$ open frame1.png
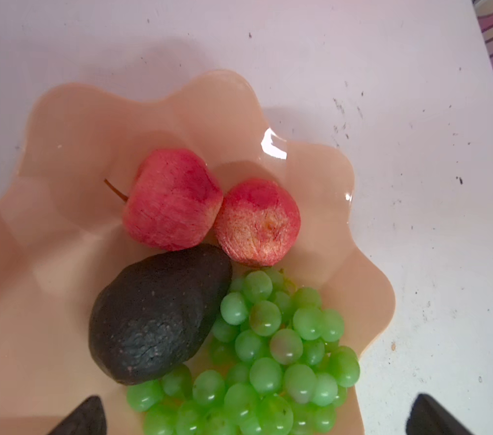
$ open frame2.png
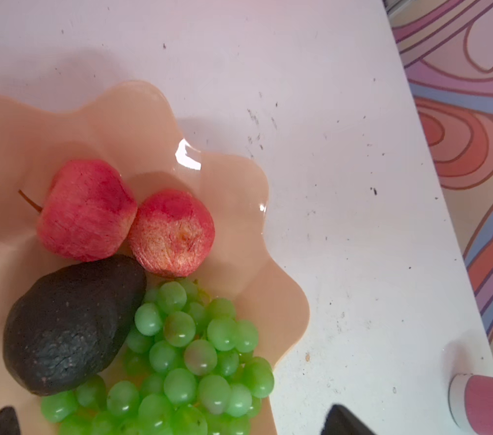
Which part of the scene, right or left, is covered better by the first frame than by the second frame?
Left
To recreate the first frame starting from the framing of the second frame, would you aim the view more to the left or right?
Left
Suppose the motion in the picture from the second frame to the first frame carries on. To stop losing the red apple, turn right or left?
Right
